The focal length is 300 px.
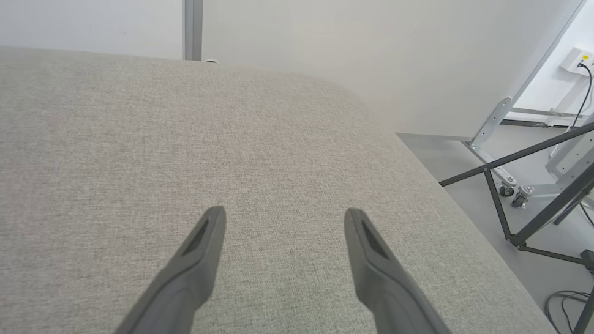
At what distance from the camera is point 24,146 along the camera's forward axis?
0.593ft

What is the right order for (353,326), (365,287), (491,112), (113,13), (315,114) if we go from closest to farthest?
1. (365,287)
2. (353,326)
3. (315,114)
4. (113,13)
5. (491,112)

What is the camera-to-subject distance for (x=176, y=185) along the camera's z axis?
0.195 metres

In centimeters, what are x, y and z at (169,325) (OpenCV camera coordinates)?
(-2.8, 3.5, 6.5)

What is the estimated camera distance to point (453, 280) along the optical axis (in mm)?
207

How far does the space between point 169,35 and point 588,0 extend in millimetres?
1131

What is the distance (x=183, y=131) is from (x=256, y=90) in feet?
0.404

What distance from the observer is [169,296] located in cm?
6.9

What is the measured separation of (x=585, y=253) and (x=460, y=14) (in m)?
0.728

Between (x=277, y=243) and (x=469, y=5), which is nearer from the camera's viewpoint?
(x=277, y=243)

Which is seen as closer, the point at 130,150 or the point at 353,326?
the point at 353,326

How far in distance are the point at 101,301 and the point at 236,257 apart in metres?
0.067

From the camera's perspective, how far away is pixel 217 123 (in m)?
0.260

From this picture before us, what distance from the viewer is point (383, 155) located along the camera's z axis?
0.312m

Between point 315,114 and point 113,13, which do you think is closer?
point 315,114

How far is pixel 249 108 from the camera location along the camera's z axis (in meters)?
0.298

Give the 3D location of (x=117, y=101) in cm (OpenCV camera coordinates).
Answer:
(-15.2, -5.6, 24.5)

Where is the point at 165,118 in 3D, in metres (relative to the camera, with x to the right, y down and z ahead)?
(-0.109, -0.040, 0.244)

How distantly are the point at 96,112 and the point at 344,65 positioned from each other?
617 millimetres

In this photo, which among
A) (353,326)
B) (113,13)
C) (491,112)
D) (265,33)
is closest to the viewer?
(353,326)

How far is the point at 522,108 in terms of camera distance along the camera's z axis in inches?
52.11

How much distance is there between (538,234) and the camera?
0.876 meters

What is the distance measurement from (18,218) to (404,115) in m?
0.914
